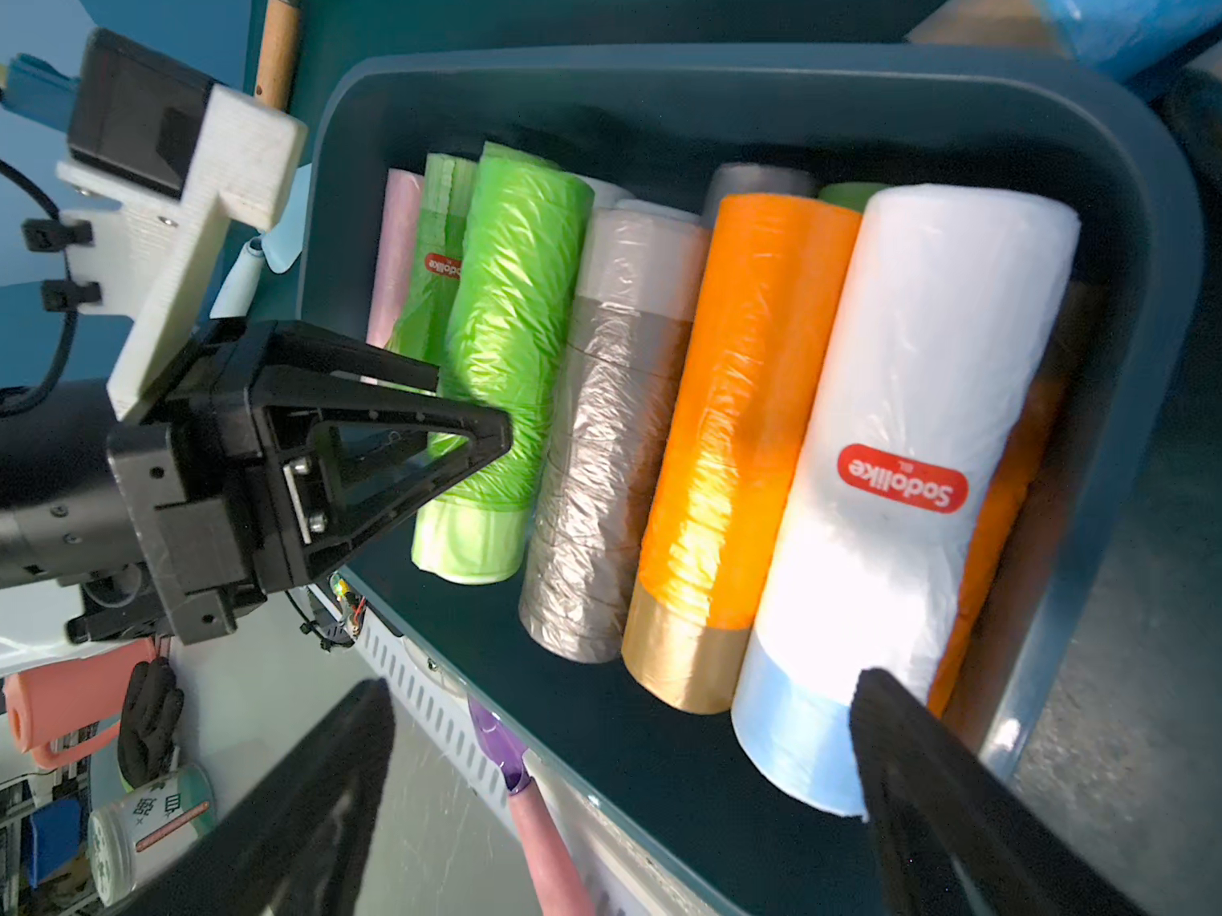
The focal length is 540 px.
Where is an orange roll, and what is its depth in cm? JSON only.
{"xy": [783, 242], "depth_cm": 15.0}
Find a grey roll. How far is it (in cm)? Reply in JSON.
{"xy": [643, 256], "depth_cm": 17.2}
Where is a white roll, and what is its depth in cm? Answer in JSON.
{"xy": [960, 265], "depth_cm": 12.1}
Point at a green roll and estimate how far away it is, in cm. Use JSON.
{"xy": [531, 205], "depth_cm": 19.2}
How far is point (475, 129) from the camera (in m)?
0.284
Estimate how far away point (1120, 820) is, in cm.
17.6
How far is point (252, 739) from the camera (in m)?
0.534
